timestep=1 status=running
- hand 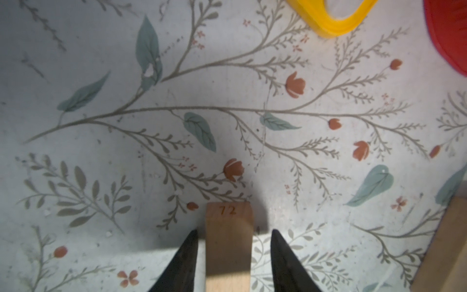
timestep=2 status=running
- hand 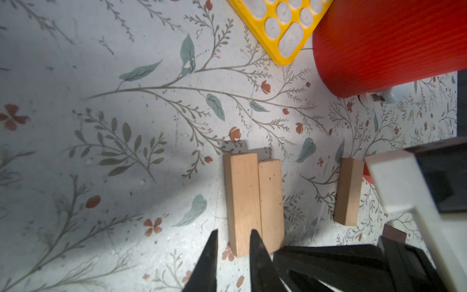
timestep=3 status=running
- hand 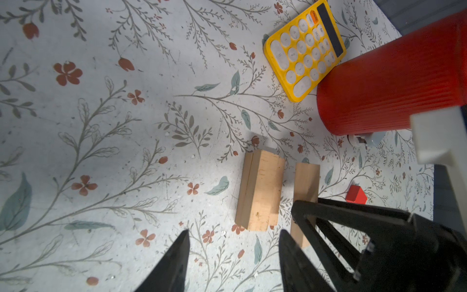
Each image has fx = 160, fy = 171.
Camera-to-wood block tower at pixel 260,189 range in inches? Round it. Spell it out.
Seven inches.

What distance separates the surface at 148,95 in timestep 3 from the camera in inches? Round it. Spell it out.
Six inches.

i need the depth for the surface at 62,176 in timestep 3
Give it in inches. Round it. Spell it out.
Five inches.

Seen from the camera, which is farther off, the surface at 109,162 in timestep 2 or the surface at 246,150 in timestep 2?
The surface at 246,150 in timestep 2.

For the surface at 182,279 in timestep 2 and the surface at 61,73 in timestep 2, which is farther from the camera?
The surface at 182,279 in timestep 2.

